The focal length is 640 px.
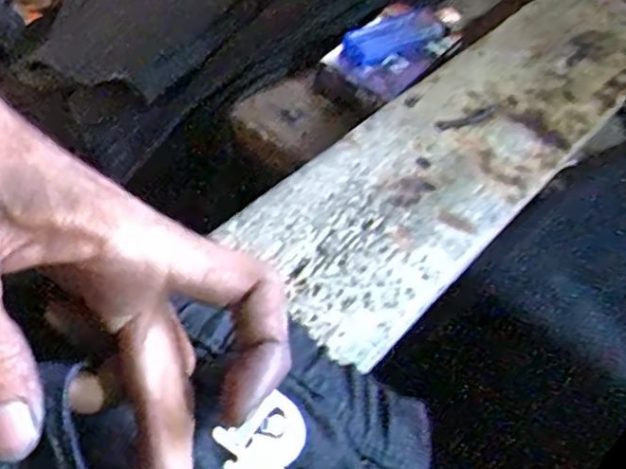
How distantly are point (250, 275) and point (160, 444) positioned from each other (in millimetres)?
56

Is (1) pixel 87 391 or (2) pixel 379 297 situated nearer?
(1) pixel 87 391

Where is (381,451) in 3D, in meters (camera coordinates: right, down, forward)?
(0.024, 0.078, 0.231)

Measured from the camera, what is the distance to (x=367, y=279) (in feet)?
0.956

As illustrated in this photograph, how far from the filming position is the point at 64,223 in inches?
6.79

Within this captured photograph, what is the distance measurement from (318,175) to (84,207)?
6.41 inches

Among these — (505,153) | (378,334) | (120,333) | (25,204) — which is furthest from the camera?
(505,153)

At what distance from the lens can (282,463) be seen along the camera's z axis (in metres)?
0.205

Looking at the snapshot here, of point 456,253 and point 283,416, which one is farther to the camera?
point 456,253

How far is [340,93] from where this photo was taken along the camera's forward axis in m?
0.399

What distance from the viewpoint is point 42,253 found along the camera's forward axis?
0.575ft

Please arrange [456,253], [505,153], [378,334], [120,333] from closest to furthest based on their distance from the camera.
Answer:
[120,333] < [378,334] < [456,253] < [505,153]

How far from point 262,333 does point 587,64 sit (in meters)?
0.337

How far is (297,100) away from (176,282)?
0.233 m

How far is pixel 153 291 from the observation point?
0.186 metres

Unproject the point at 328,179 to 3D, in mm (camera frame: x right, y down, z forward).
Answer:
(8, -27, 321)

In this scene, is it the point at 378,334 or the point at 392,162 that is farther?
the point at 392,162

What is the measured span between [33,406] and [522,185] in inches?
10.34

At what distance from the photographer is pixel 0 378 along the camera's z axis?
0.174 meters

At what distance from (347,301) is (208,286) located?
0.347ft

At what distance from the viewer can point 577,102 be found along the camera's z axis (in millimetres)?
404

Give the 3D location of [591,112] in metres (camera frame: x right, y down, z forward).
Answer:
(0.164, -0.073, 0.398)

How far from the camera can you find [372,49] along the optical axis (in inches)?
15.54
